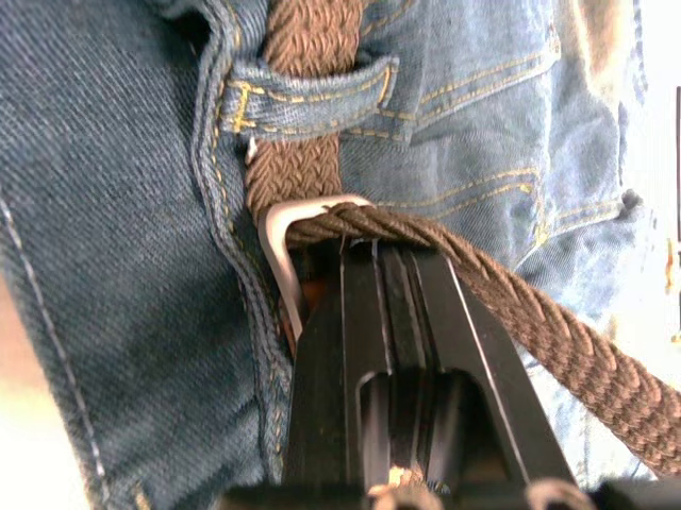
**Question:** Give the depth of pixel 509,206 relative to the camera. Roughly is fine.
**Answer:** 14 centimetres.

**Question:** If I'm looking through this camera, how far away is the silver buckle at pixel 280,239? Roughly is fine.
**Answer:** 9 centimetres.

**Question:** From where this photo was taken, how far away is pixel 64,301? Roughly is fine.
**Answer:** 7 centimetres.

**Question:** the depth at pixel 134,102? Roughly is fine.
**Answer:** 8 centimetres.

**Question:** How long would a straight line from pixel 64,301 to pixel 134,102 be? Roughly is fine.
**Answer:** 4 centimetres.

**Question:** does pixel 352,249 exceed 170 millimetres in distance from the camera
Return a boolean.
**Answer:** False

